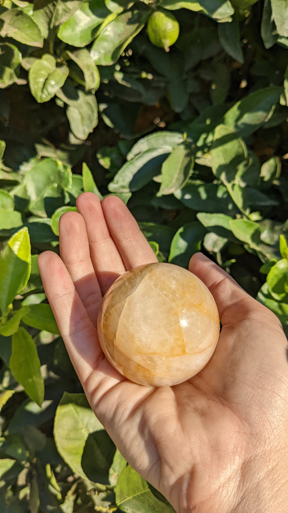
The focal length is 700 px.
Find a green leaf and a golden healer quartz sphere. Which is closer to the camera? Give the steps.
Green leaf: pixel (82, 439), depth ~ 47.0 cm
Golden healer quartz sphere: pixel (158, 324), depth ~ 41.7 cm
Comparison: 41.7 < 47.0
Closer: golden healer quartz sphere
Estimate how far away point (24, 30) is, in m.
0.44
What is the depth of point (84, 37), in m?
0.46
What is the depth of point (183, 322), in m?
0.42
